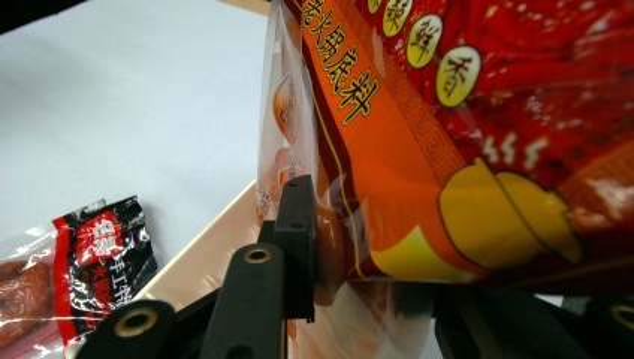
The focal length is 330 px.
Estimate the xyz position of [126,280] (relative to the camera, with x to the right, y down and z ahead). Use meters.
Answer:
(-0.141, 0.075, 0.239)

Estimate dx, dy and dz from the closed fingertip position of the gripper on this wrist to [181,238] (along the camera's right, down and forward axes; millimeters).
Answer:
(-121, 43, 157)

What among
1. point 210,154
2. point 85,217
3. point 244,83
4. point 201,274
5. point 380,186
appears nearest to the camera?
point 380,186

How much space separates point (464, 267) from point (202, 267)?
201mm

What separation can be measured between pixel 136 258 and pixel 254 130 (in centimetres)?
16.7

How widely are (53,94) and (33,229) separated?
21.1 centimetres

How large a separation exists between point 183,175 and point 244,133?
0.076 m

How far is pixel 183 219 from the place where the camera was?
0.282 meters

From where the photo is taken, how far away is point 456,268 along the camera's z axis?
2.01 inches

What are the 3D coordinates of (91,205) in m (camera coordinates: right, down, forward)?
(-0.191, 0.023, 0.275)

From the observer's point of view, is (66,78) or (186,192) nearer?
(186,192)

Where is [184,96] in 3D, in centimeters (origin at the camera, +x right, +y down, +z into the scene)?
(-16.0, -10.0, 39.3)

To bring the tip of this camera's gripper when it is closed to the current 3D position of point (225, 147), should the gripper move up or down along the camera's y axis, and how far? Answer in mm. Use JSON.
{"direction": "up", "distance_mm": 40}

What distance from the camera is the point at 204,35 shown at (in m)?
0.486

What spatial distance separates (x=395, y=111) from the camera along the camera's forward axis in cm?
6.3

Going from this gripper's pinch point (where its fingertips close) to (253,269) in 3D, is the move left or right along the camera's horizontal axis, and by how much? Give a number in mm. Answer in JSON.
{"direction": "left", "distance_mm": 22}

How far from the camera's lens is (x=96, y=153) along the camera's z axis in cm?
33.6

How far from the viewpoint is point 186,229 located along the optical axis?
27.5 centimetres

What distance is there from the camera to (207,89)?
40.0 cm

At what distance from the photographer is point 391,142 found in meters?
0.063

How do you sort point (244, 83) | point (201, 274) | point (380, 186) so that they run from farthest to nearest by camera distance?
point (244, 83) → point (201, 274) → point (380, 186)

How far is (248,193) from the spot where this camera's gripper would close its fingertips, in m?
0.133

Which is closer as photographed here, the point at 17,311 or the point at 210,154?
the point at 17,311

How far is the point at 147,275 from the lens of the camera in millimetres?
240

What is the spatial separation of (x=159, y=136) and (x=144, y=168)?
1.76 inches

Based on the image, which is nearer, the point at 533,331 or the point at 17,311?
the point at 533,331

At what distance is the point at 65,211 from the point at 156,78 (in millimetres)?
205
